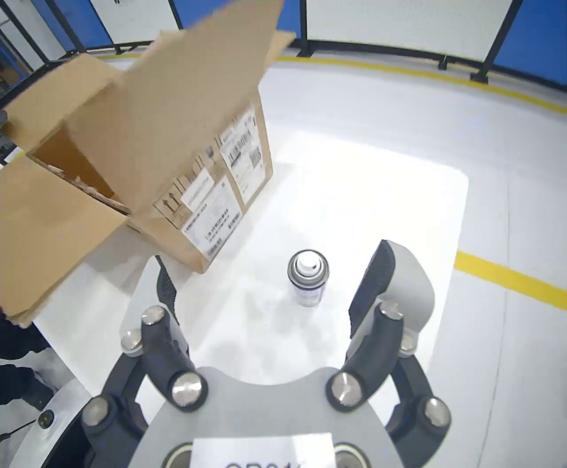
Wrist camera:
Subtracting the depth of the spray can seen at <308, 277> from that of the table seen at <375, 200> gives 14.3 cm.
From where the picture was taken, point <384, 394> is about 24.3 cm away.
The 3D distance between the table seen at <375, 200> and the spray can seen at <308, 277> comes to 22.3 cm.
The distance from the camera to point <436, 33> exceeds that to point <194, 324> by 110.9 cm.
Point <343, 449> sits 4.9 cm from the camera.
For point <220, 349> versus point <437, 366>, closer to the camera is point <220, 349>.
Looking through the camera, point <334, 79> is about 171.6 cm away.
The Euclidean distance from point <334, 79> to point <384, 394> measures 215.3 cm.
